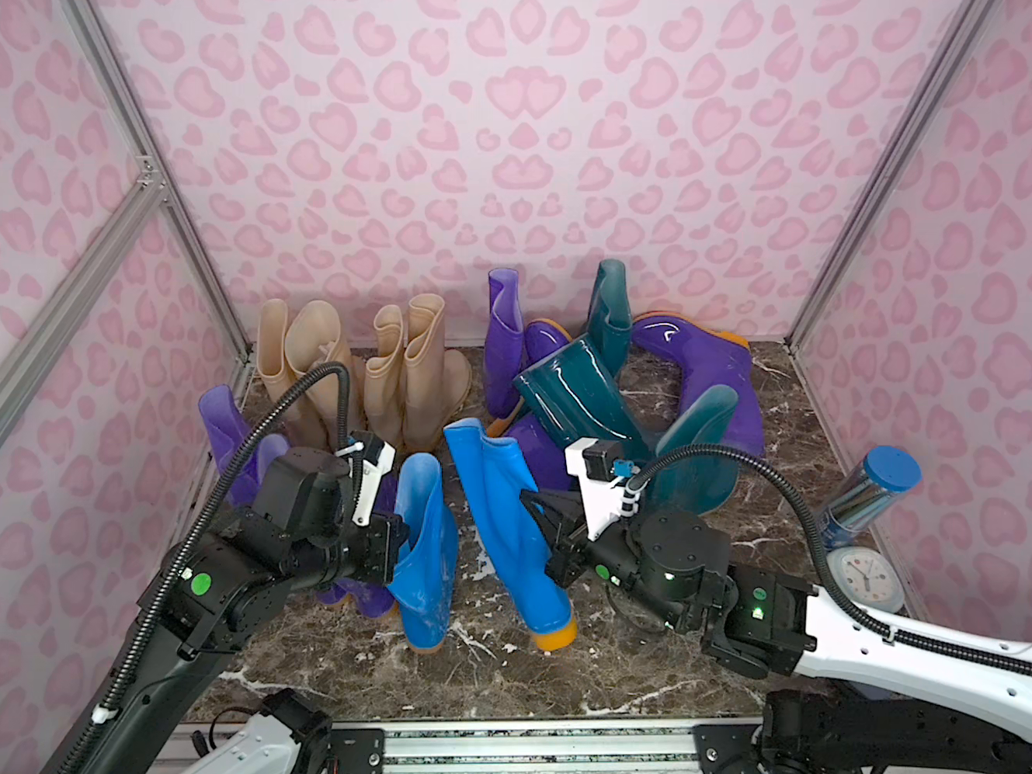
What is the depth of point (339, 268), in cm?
112.5
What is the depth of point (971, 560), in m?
0.840
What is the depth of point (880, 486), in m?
0.793
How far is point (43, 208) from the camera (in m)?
0.743
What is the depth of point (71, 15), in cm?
76.7
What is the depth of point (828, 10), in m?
0.803
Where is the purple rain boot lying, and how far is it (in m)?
(512, 348), 0.907 m
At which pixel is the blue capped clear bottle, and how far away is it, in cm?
(884, 474), 78.9 cm
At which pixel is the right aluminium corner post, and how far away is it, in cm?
(944, 84), 83.7 cm
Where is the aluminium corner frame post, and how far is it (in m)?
(153, 190), 0.915 m
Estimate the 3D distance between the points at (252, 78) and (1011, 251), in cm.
109.1
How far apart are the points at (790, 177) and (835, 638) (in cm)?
80.4
